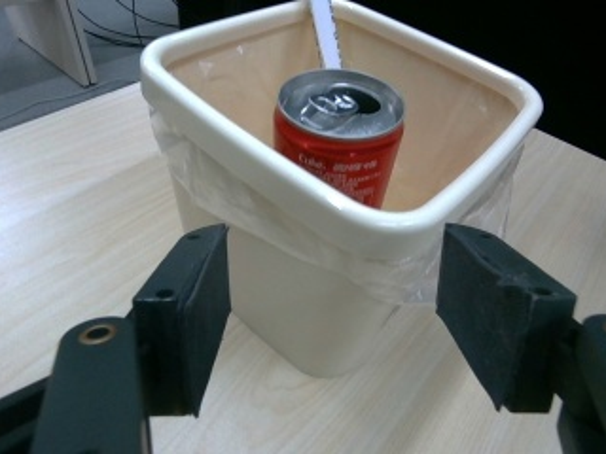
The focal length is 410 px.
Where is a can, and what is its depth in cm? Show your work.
Position in the image: (339, 112)
Edges: (275, 112), (397, 148)
Size in pixels = sqrt((397 - 275)^2 + (148 - 112)^2) = 127 px
Actual size ≈ 5.2 cm
Distance = focal length * actual size / size in pixels = 410 * 5.2 / 127 = 16.8 cm
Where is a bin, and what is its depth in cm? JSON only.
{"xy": [334, 260], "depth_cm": 15.7}
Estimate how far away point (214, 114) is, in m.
0.162
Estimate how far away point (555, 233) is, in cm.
36.5
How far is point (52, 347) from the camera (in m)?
0.243
